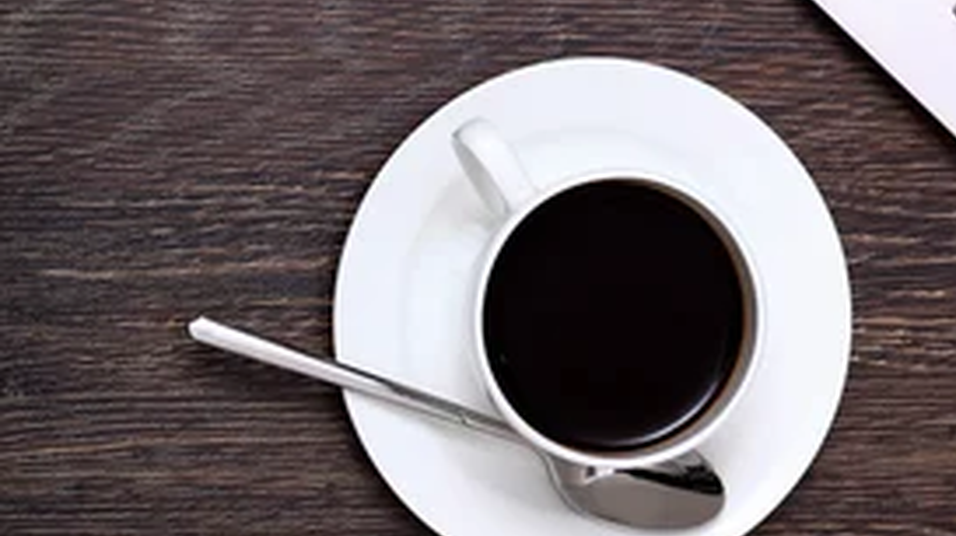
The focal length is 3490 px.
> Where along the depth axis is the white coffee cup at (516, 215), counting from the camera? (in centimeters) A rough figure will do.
~83 centimeters
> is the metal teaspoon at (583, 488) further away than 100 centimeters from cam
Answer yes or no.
No
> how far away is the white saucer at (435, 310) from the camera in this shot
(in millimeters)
~865 millimeters
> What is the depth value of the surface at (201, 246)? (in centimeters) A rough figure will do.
~87 centimeters
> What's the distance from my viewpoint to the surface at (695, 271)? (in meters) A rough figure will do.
~0.84 meters
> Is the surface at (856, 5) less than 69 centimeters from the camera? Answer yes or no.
No
